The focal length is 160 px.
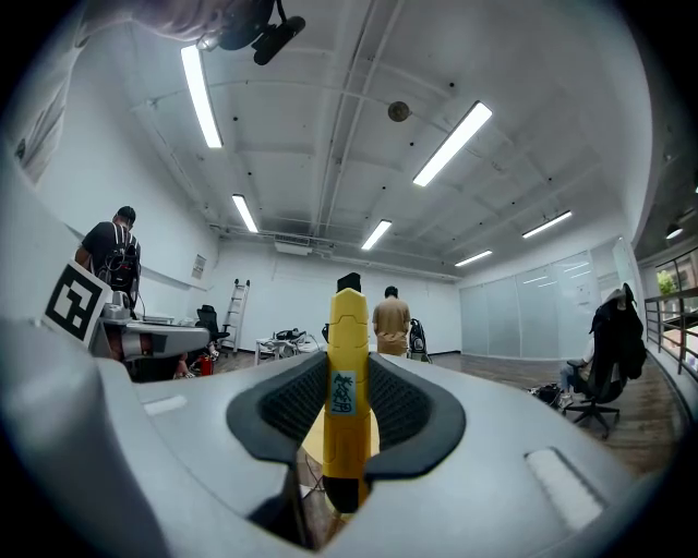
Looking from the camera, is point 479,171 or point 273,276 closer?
point 479,171

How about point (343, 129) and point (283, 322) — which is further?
point (283, 322)

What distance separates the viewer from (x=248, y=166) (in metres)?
1.874

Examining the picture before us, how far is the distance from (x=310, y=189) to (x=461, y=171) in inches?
85.39

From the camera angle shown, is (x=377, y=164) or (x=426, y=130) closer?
(x=426, y=130)

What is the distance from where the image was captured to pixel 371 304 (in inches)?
149.72

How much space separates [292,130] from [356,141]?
28.92 inches

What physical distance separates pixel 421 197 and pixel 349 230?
5.071 feet

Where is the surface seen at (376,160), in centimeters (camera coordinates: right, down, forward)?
(32.4, -143.5, 179.0)

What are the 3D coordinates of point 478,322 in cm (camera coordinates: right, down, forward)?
(328.4, 117.8, 355.7)

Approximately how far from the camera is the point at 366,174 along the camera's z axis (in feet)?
6.609

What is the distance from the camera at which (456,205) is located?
91.82 inches

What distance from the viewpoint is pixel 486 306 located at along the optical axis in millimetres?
3377

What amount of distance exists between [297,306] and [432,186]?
3354mm

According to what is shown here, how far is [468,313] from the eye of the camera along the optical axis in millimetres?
3905

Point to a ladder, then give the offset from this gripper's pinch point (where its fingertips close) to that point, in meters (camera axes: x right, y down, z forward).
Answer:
(236,311), offset (-2.503, 0.711, 3.056)

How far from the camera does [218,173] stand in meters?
1.913

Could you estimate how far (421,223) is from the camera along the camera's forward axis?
292.3 centimetres
